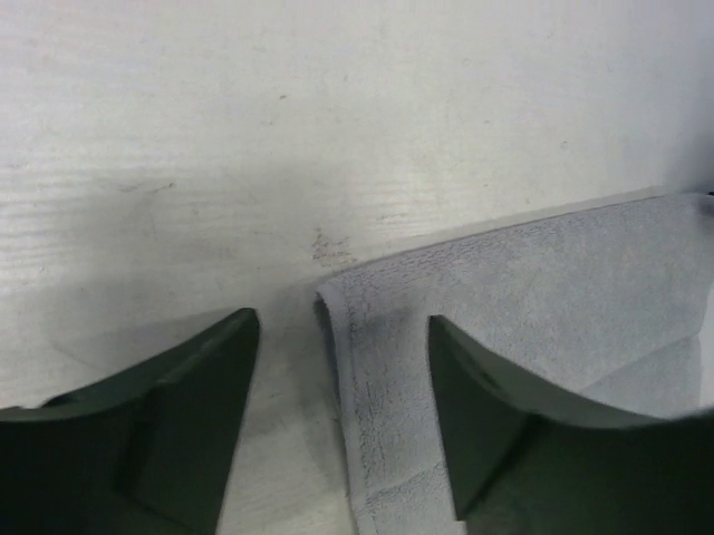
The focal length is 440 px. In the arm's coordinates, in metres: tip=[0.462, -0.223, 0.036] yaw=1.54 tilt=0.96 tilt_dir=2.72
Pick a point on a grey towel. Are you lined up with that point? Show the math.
Grey towel: pixel (591, 298)
Going straight down, the gripper lands at: (320, 317)
Offset right in the picture ≈ 0.164 m
Offset up in the picture ≈ 0.002 m
Picture right, in the arm's axes = (cos(yaw), sin(yaw)) = (cos(1.54), sin(1.54)) = (0.031, 1.000)
Picture up, in the arm's axes = (-sin(yaw), cos(yaw)) = (-1.000, 0.031)
Move = offset right * picture right + offset up * picture up = 0.164 * (0.031, 1.000) + 0.002 * (-1.000, 0.031) = (0.003, 0.164) m
New position = tip + move = (0.462, -0.223) + (0.003, 0.164) = (0.465, -0.059) m
Distance to move = sqrt(0.003^2 + 0.164^2) = 0.164 m
Lined up (within 0.02 m)? 0.164 >= 0.02, so no
